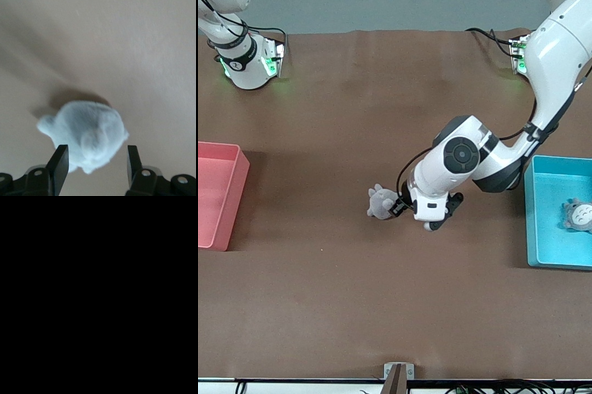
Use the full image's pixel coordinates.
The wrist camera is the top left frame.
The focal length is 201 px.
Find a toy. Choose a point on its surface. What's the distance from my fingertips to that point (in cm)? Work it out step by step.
Where the fingertips would meet: pixel (97, 163), depth ≈ 16.4 cm
Toy: pixel (88, 134), depth ≈ 21.2 cm
Forward = object depth - fingertip depth = 21.2 - 16.4 = 4.8 cm
Right of the fingertips ≈ -1.2 cm
Down from the fingertips ≈ -1.2 cm
Distance = sqrt(forward^2 + right^2 + down^2) = sqrt(4.8^2 + (-1.2)^2 + (-1.2)^2) = 5.1 cm
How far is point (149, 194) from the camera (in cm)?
9.2
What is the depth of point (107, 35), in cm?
23.6
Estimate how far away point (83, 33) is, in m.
0.231
